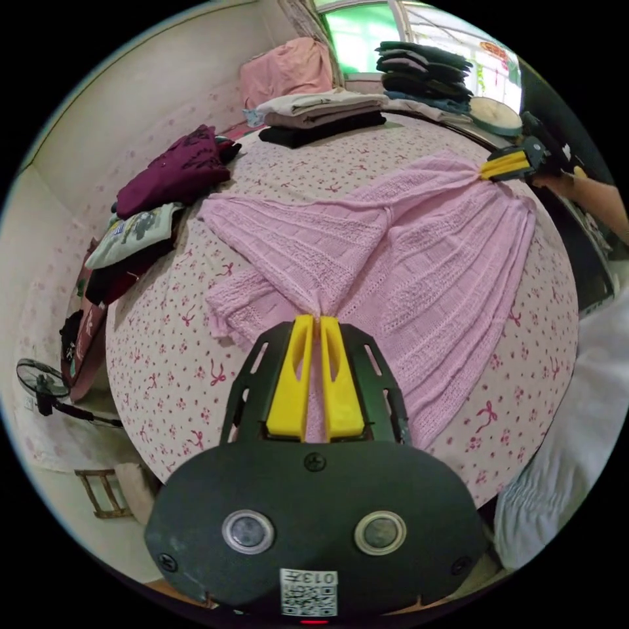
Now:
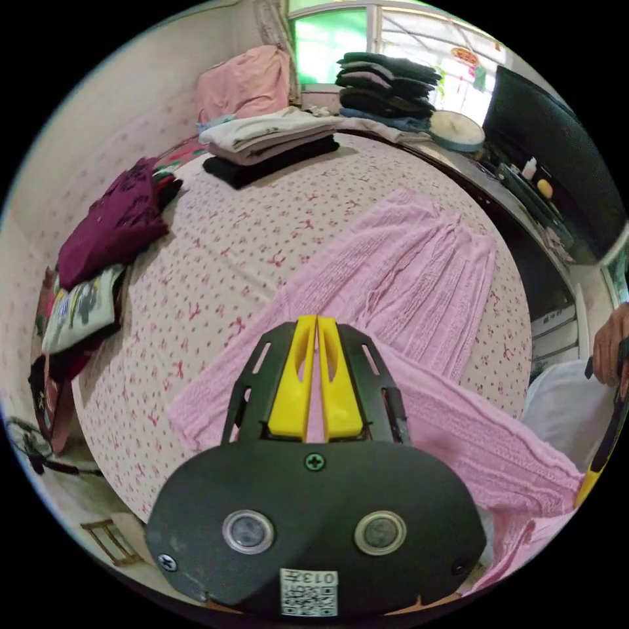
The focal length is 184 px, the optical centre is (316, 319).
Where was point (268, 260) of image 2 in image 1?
[326, 188]
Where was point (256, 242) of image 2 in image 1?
[314, 178]
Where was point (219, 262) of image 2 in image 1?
[279, 192]
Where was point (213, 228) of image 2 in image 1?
[274, 172]
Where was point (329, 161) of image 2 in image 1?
[378, 130]
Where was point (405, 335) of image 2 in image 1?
[456, 238]
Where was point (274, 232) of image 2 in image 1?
[331, 172]
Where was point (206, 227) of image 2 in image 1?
[266, 172]
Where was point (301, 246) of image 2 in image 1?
[355, 180]
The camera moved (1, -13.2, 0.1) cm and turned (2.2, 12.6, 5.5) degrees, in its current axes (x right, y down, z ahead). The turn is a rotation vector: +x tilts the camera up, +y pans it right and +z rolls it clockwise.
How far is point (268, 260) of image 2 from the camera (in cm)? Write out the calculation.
In image 1: (326, 188)
Lens distortion: too large to triangulate
Depth by eye ≈ 29.9 cm
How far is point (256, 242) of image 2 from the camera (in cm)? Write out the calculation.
In image 1: (314, 178)
Lens distortion: too large to triangulate
Depth by eye ≈ 31.6 cm
